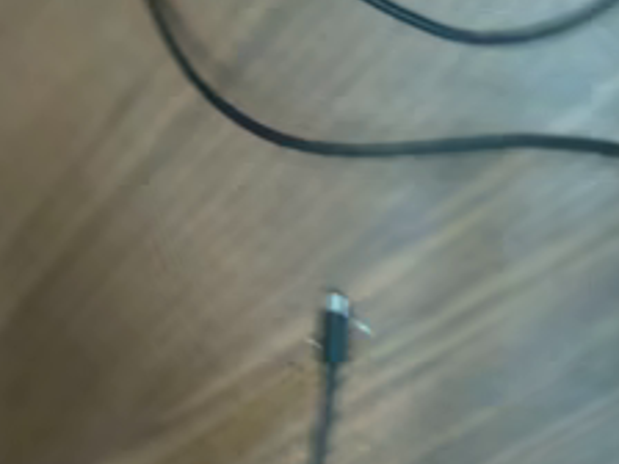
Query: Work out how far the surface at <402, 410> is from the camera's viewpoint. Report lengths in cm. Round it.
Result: 35 cm.
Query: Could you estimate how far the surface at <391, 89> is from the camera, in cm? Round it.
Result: Its depth is about 34 cm.
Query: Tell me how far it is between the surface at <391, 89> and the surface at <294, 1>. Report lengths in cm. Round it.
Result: Best guess: 5 cm.
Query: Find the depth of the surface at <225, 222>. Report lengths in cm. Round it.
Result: It's about 37 cm away.
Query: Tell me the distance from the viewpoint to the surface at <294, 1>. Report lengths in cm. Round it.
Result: It's 35 cm away.
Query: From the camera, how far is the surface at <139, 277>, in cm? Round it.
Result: Around 39 cm.
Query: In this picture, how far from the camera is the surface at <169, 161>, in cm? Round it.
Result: 38 cm or so.
